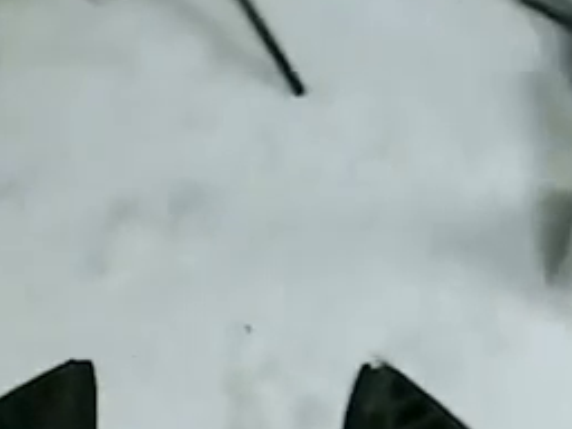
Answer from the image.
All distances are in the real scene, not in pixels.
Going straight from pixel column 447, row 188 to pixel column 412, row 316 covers 34 mm.
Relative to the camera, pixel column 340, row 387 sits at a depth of 256 mm.
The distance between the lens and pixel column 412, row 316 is 263 mm.
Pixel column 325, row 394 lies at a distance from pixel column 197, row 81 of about 84 mm.
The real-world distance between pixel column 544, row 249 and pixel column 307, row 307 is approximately 64 mm.
